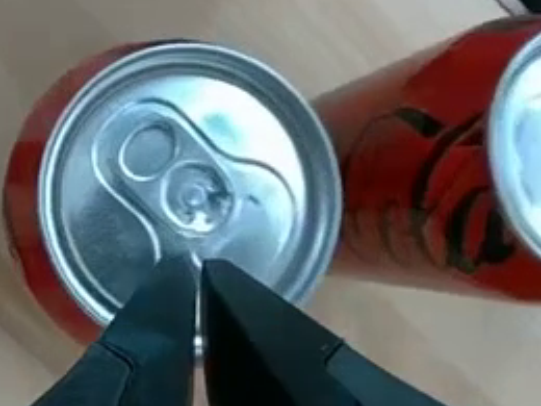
Please report the distance between the lens and point (388, 153). Reply in plain English. -> I'd estimate 16.3 centimeters.
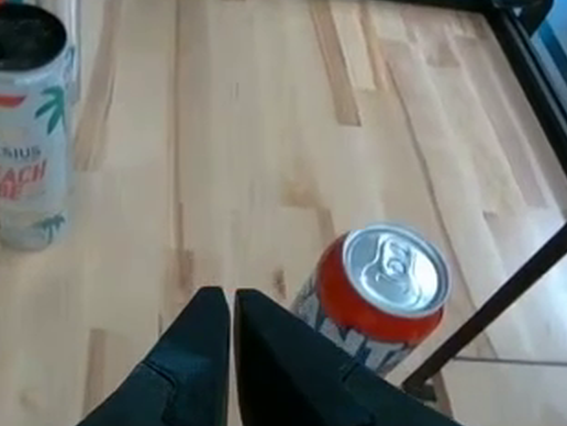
Please report the distance between the lens and point (334, 0). Reply in plain English. -> I'd estimate 66.6 centimeters.
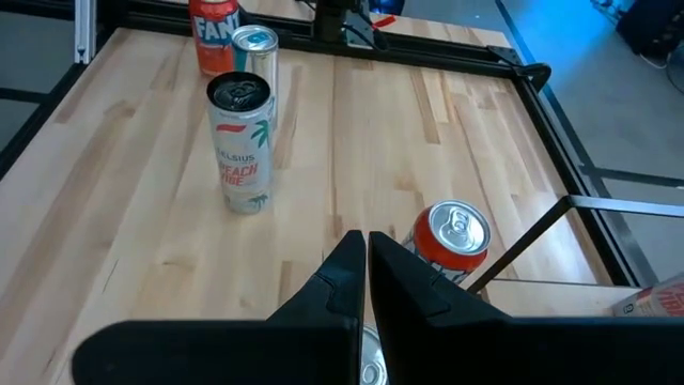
Please report the distance between the lens and point (499, 148). Reply in plain English. -> I'd estimate 54.7 centimeters.
